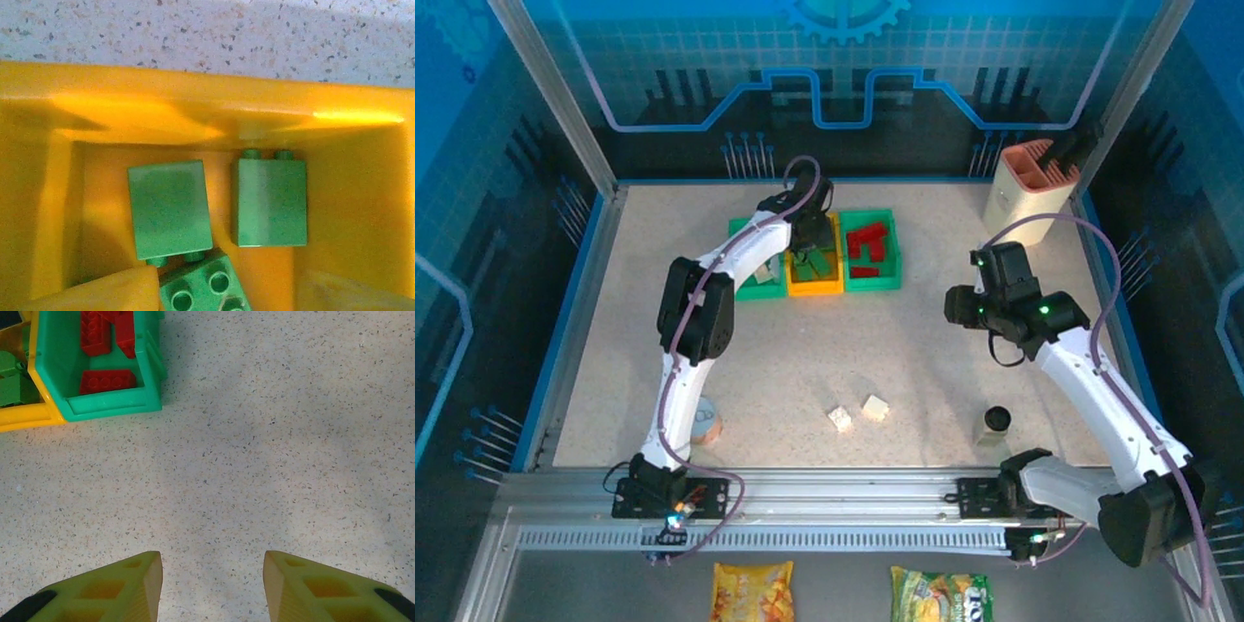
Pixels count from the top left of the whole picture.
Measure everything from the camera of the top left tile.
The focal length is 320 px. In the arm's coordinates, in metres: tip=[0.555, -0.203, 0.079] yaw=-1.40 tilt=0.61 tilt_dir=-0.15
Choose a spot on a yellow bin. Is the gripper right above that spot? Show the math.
Yellow bin: at (33, 135)
Spot straight below the gripper: (207, 261)
Gap right in the picture ≈ -0.056 m
Gap up in the picture ≈ 0.042 m
Picture right, in the arm's axes = (cos(yaw), sin(yaw)) = (cos(-1.40), sin(-1.40)) = (0.170, -0.985)
Picture up, in the arm's axes = (-sin(yaw), cos(yaw)) = (0.985, 0.170)
Move = gap right × picture right + gap up × picture up = -0.056 × (0.170, -0.985) + 0.042 × (0.985, 0.170) = (0.032, 0.062) m
New position = tip + move = (0.555, -0.203) + (0.032, 0.062) = (0.587, -0.141) m
Length of the move = √(0.032² + 0.062²) = 0.070 m
Lined up (within 0.02 m)? 0.070 ≥ 0.02, so no
